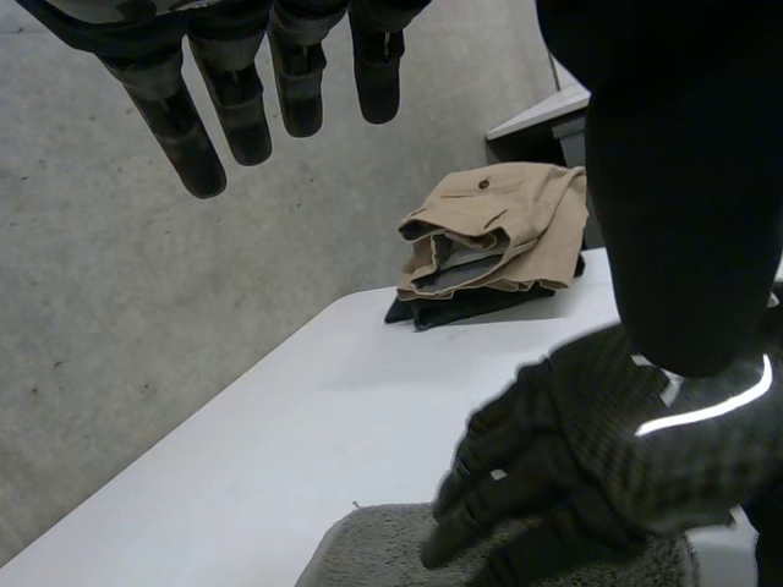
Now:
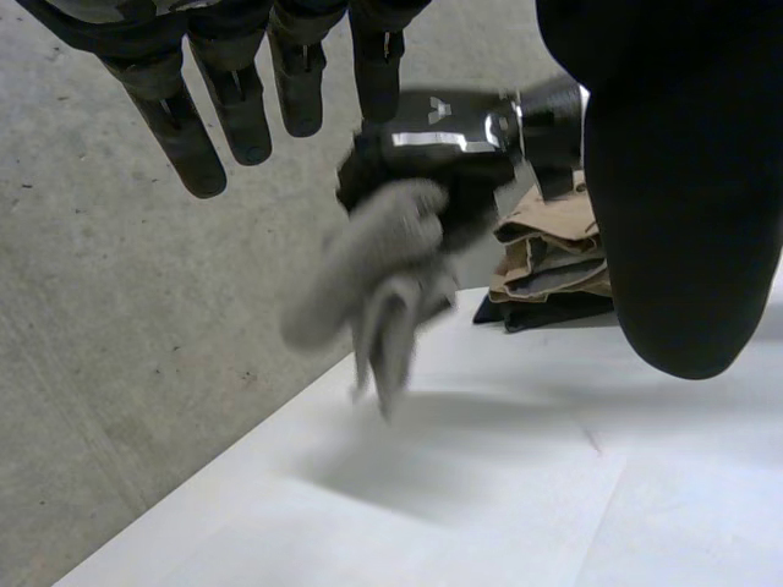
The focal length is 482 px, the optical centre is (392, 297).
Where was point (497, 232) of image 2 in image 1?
[401, 230]
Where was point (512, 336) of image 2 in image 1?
[421, 334]
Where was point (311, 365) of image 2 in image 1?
[219, 372]
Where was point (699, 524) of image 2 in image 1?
hidden
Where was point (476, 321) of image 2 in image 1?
[388, 320]
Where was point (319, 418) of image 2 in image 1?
[225, 430]
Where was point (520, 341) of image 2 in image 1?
[429, 338]
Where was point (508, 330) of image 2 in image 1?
[417, 328]
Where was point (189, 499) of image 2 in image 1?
[74, 530]
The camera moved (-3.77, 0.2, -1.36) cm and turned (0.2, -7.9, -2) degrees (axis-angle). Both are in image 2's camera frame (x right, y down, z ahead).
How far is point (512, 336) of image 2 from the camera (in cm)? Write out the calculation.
Match in image 1: (421, 334)
Lens distortion: small
Without the rotation = (421, 334) rotated by (-0.2, 7.9, 2) degrees = (487, 339)
Disparity in x = 487 - 512 = -25 px
Pixels from centre = 487 - 392 = 95 px
Depth = (focal length * move right - pixels from centre * move ahead) / disparity = (482 * (-3.77) - 95 * (-1.36)) / (-25) = (-1817.14 - (-129.2)) / (-25) = -1687.94 / (-25) = 67.5 cm
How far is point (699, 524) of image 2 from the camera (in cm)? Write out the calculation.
Match in image 1: hidden, so can't triangulate
Depth by eye ≈ 30.7 cm
